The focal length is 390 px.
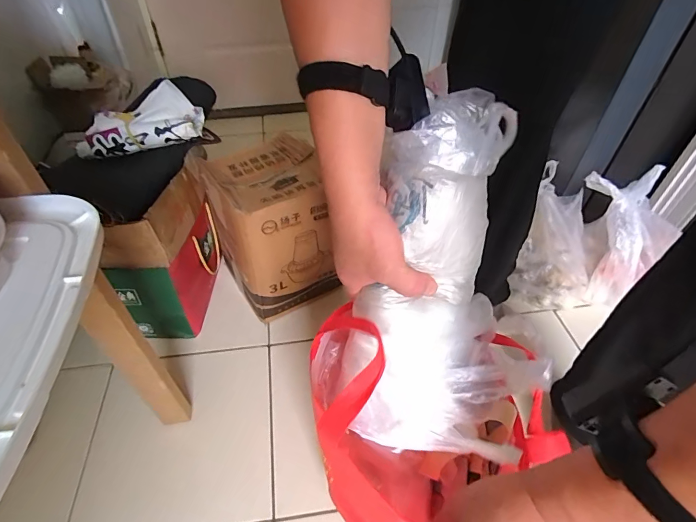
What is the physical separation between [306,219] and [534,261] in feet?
1.60

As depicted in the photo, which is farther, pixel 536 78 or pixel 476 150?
pixel 536 78

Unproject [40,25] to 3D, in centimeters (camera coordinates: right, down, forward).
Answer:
(-77.9, -59.7, 94.0)

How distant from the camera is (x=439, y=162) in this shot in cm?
35.9

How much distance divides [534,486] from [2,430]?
0.35 metres

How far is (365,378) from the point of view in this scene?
338 millimetres

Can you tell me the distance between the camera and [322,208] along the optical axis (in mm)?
657

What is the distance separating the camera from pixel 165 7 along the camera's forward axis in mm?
1337

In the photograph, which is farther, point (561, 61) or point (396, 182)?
point (561, 61)

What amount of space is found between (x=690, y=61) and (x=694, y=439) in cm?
88.8

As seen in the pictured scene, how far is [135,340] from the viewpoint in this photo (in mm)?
480

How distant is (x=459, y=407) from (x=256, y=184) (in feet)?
1.64

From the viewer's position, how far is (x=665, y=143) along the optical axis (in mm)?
860

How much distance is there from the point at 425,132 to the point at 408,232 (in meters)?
0.09

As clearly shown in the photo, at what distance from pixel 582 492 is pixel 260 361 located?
627 millimetres

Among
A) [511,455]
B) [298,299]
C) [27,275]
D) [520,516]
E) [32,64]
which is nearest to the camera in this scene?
[27,275]

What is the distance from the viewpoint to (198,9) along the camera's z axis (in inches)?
57.50

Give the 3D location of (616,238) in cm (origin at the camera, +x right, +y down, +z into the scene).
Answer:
(50.1, -4.2, 75.2)

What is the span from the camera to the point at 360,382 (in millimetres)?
338

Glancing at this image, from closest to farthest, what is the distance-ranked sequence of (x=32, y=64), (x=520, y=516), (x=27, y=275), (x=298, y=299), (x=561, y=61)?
1. (x=27, y=275)
2. (x=520, y=516)
3. (x=561, y=61)
4. (x=298, y=299)
5. (x=32, y=64)

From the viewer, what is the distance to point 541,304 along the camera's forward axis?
2.717 ft

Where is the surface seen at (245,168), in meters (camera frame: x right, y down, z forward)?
(-0.194, -0.174, 0.720)
